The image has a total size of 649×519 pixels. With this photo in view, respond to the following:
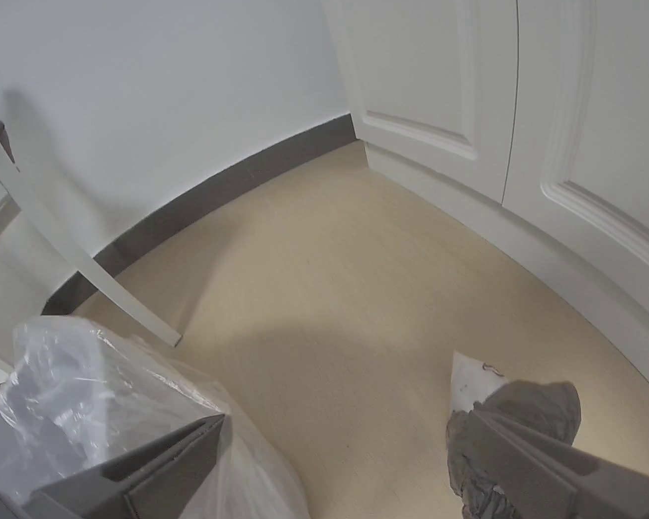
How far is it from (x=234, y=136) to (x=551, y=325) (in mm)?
793

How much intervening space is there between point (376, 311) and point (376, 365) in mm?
79

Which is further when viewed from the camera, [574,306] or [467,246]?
[467,246]

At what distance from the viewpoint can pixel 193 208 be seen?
2.336 ft

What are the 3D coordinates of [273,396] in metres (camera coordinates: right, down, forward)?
(-0.068, 0.174, 0.300)

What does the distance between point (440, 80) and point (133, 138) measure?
69.0 centimetres

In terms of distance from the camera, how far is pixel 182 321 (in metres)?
0.452

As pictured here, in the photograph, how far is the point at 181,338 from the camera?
421 millimetres

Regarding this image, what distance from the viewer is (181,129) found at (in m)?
0.592

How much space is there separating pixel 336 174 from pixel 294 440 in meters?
0.609

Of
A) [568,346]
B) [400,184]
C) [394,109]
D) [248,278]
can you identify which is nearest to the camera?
[568,346]

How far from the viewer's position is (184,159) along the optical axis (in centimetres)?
63.6

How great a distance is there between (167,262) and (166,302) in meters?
0.159

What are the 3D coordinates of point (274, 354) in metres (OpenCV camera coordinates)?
(-0.072, 0.133, 0.345)

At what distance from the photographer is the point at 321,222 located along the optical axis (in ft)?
1.748

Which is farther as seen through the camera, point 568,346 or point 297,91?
point 297,91

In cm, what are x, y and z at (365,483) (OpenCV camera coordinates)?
(3.8, 22.4, 19.9)

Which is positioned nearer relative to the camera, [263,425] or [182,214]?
[263,425]

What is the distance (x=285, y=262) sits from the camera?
1.565ft

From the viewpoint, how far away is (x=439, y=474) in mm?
184

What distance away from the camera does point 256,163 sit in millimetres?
726

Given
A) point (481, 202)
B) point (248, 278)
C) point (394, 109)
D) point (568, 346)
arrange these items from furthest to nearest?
point (248, 278)
point (394, 109)
point (481, 202)
point (568, 346)

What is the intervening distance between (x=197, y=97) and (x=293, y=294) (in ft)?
1.843
